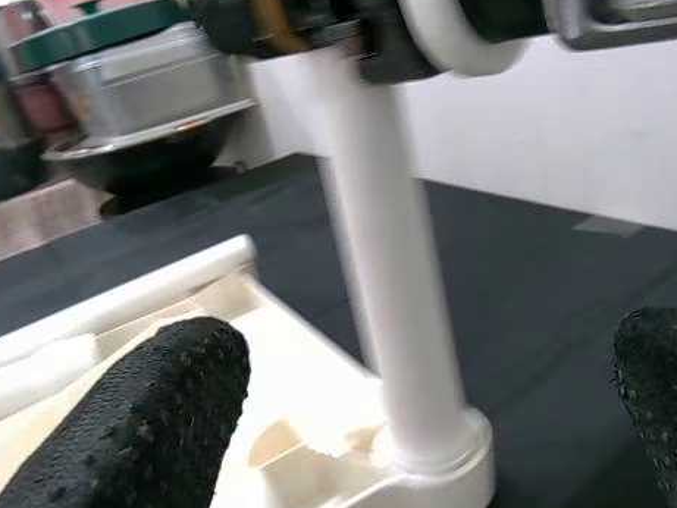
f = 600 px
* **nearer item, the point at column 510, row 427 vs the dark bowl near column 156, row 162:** the point at column 510, row 427
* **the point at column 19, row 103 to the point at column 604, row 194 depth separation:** 653 millimetres
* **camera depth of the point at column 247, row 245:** 514 millimetres
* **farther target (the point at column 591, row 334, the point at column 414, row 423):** the point at column 591, row 334
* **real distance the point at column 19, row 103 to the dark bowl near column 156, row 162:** 387 millimetres
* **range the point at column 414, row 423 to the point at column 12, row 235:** 1066 millimetres
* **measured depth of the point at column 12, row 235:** 1115 millimetres
